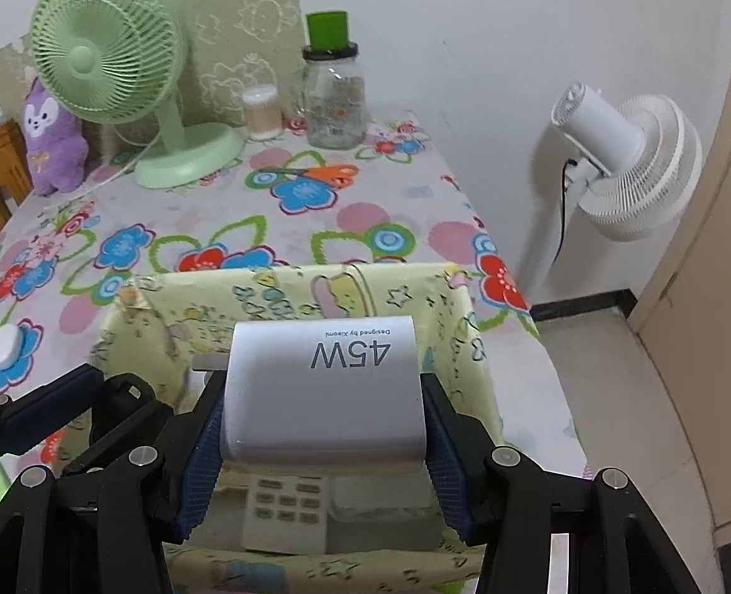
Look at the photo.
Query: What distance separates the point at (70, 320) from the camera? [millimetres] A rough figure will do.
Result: Close to 299 millimetres.
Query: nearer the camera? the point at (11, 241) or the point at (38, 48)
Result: Looks like the point at (38, 48).
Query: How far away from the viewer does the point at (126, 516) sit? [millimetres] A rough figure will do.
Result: I'd estimate 52 millimetres.
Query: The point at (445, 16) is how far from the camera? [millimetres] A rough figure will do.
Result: 489 millimetres from the camera.
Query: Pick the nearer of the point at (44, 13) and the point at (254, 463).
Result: That's the point at (254, 463).
